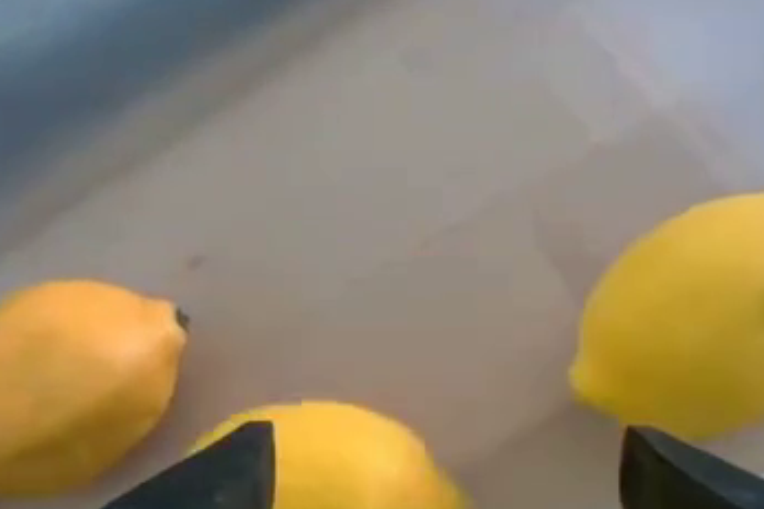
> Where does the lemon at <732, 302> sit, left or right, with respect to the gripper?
Right.
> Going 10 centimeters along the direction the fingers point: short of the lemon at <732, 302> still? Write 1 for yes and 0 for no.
0
